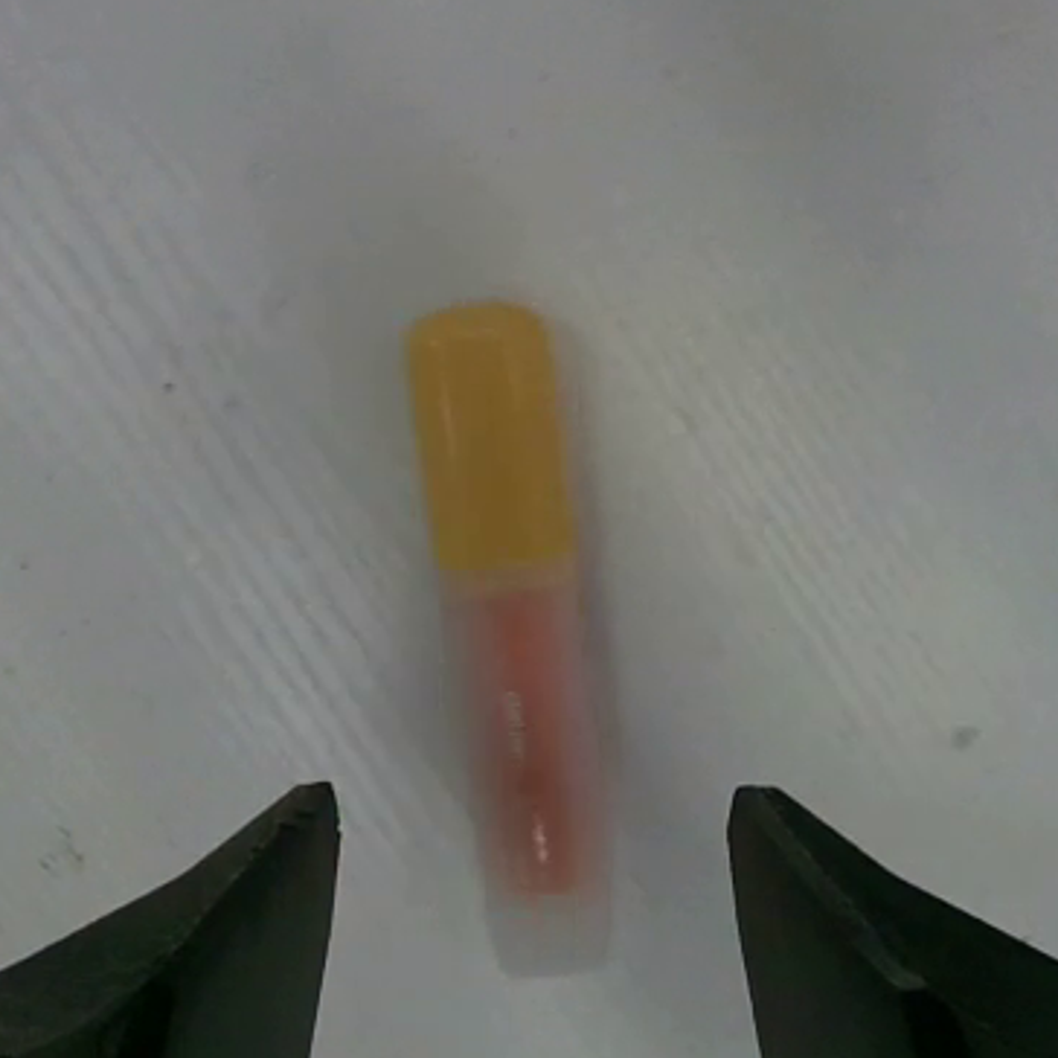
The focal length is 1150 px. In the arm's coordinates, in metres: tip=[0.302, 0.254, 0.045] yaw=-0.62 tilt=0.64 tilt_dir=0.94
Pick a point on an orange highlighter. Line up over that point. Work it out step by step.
Orange highlighter: at (483, 376)
Where the gripper would land: (532, 700)
Offset right in the image ≈ -0.007 m
Offset up in the image ≈ 0.055 m
Image right, in the arm's axes = (cos(yaw), sin(yaw)) = (cos(-0.62), sin(-0.62)) = (0.814, -0.581)
Image up, in the arm's axes = (-sin(yaw), cos(yaw)) = (0.581, 0.814)
Move = offset right × image right + offset up × image up = -0.007 × (0.814, -0.581) + 0.055 × (0.581, 0.814) = (0.026, 0.049) m
Target = tip + move = (0.302, 0.254) + (0.026, 0.049) = (0.328, 0.303) m
Length of the move = √(0.026² + 0.049²) = 0.055 m
Lined up before moving (within 0.02 m)? 0.055 ≥ 0.02, so no
